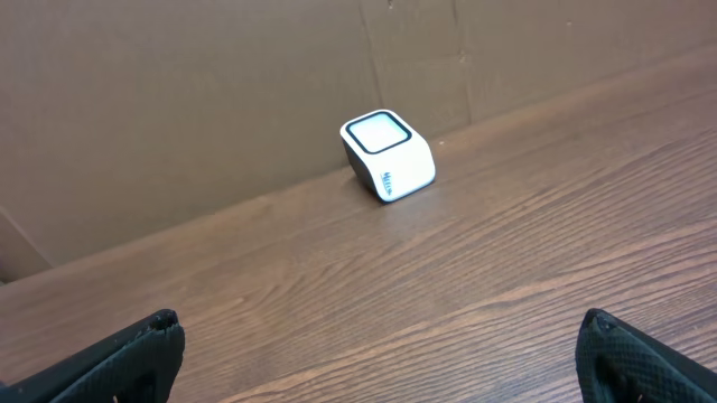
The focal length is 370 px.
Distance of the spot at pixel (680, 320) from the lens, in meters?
0.249

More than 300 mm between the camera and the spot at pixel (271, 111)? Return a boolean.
True

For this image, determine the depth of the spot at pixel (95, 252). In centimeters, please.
65.4

